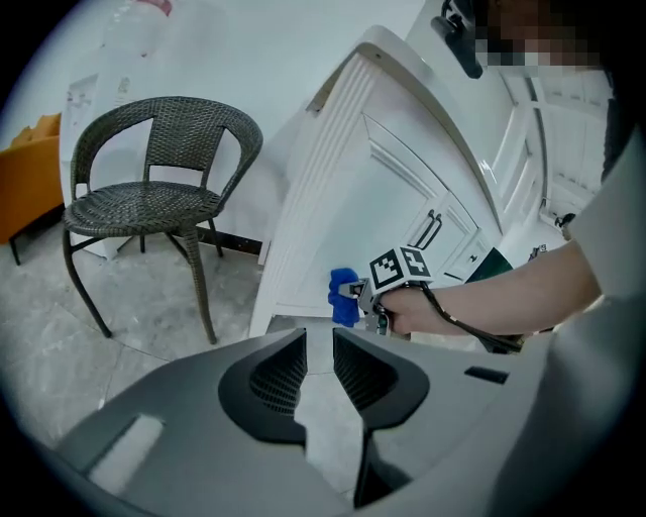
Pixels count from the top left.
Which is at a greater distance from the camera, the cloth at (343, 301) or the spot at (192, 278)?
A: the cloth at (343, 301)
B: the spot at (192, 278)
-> B
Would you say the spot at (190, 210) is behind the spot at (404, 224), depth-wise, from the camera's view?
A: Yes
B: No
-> B
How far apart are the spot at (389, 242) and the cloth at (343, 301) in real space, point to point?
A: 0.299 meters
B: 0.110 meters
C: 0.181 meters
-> C
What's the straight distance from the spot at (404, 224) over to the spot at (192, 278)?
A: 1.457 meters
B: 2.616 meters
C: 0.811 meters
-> C
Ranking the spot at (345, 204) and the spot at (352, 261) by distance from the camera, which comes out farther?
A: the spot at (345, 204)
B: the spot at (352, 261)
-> B
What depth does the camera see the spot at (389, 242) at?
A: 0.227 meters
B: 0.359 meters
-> B
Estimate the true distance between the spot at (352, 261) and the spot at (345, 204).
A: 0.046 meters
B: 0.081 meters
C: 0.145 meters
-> C
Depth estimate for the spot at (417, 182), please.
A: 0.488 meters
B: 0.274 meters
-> B
